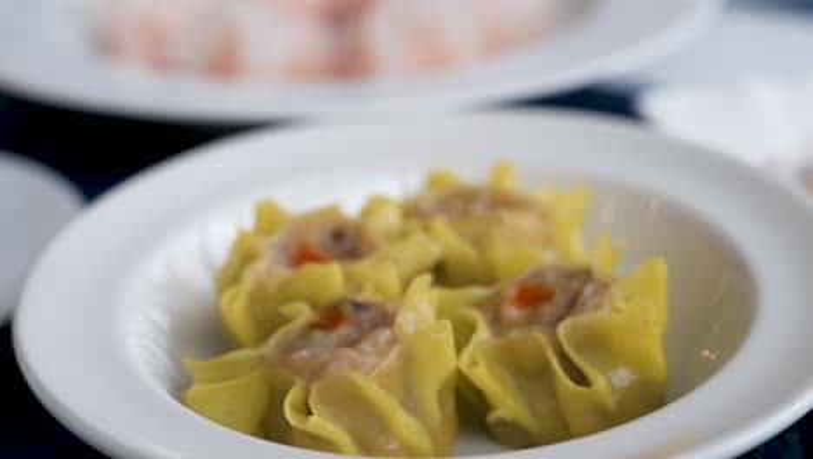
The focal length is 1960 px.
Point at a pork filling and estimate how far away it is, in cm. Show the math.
Pixel: (341, 339)
Edges: (275, 362), (393, 320)
Apparent span = sqrt((393 - 275)^2 + (362 - 320)^2) = 125 px
Actual span ≈ 2.9 cm
Distance from the camera = focal length * actual span / apparent span = 1960 * 2.9 / 125 = 45.5 cm
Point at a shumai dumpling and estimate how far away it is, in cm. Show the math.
Pixel: (561, 350)
Edges: (461, 367), (662, 332)
Apparent span = sqrt((662 - 461)^2 + (367 - 332)^2) = 204 px
Actual span ≈ 4.8 cm
Distance from the camera = focal length * actual span / apparent span = 1960 * 4.8 / 204 = 46.1 cm
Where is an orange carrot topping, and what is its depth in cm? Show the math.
Pixel: (530, 294)
Edges: (509, 296), (555, 294)
Apparent span = sqrt((555 - 509)^2 + (296 - 294)^2) = 46 px
Actual span ≈ 1.1 cm
Distance from the camera = focal length * actual span / apparent span = 1960 * 1.1 / 46 = 46.9 cm
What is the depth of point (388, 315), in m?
0.462
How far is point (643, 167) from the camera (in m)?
0.546
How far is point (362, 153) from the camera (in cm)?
56.9
